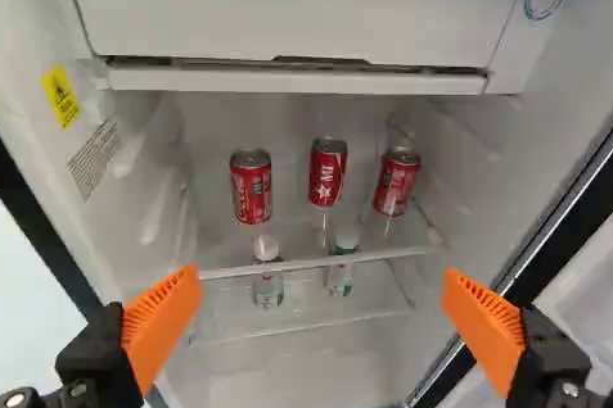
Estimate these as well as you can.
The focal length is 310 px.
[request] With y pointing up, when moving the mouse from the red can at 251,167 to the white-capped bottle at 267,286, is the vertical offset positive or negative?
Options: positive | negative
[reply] negative
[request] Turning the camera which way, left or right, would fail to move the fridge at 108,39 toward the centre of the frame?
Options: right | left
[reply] right
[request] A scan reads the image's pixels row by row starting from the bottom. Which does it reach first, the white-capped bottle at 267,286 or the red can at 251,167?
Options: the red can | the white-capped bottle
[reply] the white-capped bottle
